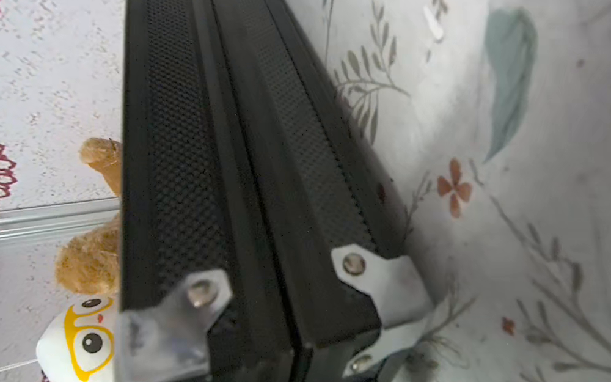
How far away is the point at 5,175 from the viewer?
2.068 ft

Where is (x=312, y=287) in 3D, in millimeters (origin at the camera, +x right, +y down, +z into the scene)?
(2, 21, 94)

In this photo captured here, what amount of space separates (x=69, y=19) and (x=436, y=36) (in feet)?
1.65

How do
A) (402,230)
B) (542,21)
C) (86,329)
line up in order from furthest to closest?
(86,329), (402,230), (542,21)

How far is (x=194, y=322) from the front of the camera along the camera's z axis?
87 mm

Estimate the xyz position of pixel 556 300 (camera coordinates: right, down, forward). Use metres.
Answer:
(0.048, 0.019, 0.071)

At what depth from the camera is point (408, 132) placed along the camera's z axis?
0.11m

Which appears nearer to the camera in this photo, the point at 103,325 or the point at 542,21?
the point at 542,21

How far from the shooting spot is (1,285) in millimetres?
648

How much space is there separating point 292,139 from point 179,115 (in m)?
0.03

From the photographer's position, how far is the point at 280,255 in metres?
0.10

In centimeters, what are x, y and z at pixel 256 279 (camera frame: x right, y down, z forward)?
(-1.0, 1.9, 9.5)

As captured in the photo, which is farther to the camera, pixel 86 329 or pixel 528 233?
pixel 86 329

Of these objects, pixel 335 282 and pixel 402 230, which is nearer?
pixel 335 282

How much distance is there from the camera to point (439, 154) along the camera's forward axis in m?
0.10

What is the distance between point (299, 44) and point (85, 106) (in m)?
0.49

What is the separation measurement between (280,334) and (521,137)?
0.202 feet

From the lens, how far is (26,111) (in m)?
0.56

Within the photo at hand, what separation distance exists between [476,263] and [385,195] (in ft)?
0.14

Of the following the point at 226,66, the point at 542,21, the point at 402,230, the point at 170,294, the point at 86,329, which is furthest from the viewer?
the point at 86,329

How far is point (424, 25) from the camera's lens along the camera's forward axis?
3.97 inches

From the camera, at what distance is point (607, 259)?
0.197 feet

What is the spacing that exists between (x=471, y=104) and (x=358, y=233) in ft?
0.13
